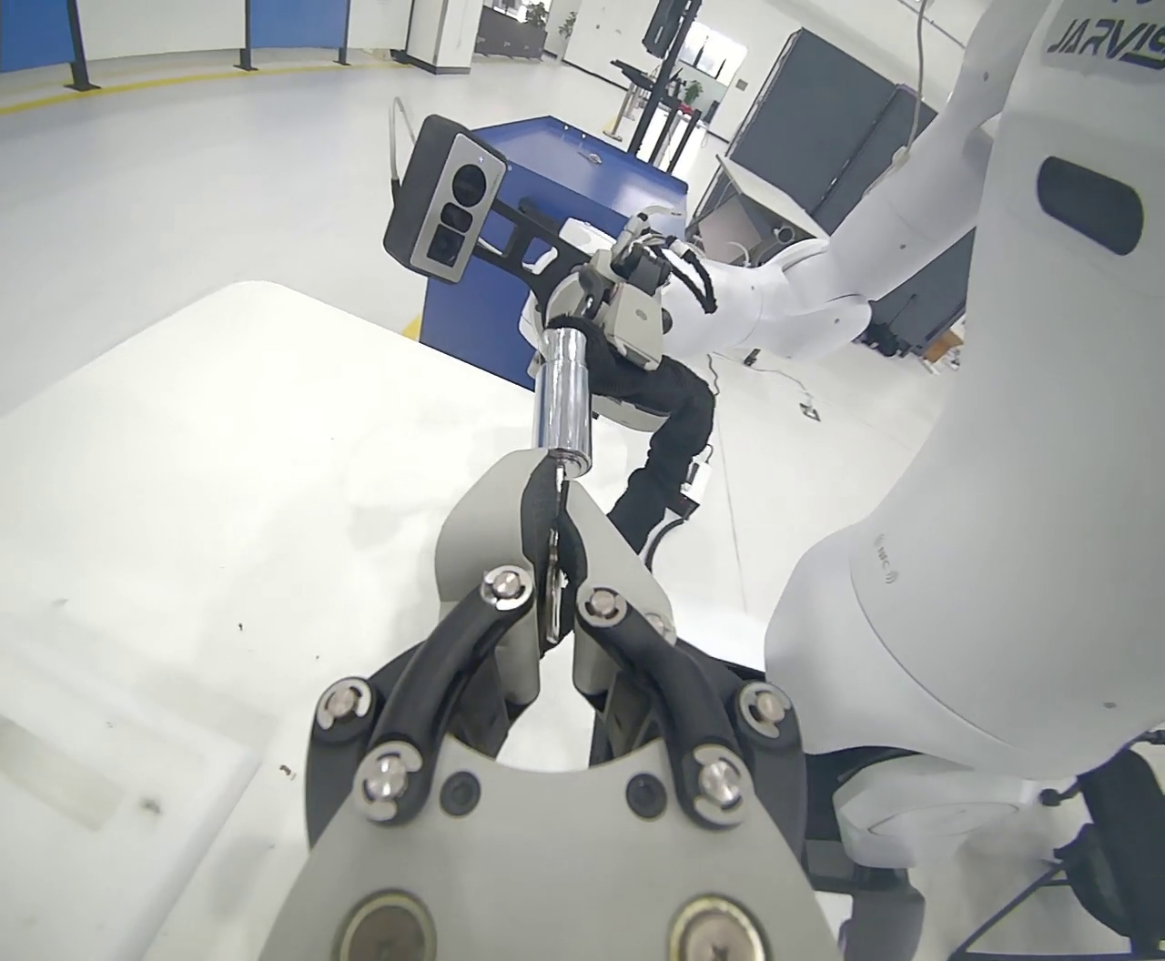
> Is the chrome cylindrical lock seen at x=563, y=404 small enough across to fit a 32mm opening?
yep
